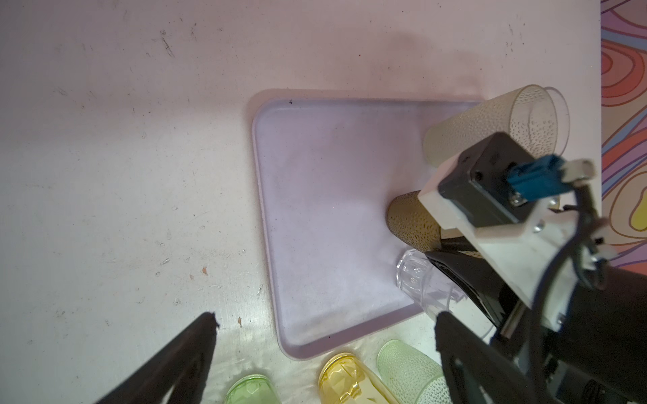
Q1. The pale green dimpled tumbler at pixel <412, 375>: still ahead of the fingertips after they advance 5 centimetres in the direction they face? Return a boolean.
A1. True

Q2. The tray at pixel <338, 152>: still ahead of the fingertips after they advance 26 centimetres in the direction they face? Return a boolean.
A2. False

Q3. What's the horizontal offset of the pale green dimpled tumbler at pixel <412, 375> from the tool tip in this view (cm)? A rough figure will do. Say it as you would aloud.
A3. Ten centimetres to the right

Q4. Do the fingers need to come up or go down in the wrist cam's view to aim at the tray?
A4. Up

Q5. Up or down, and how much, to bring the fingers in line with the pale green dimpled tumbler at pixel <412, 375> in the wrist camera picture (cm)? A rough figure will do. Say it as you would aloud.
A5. Twenty centimetres down

